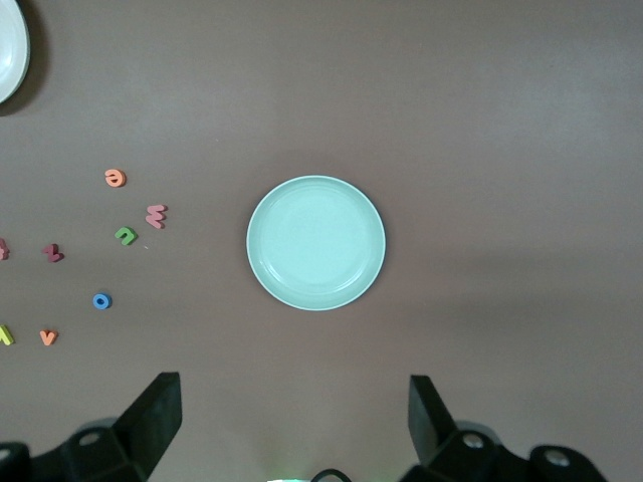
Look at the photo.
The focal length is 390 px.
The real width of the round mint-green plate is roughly 20.0 cm.
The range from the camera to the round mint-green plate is 57.7 cm.
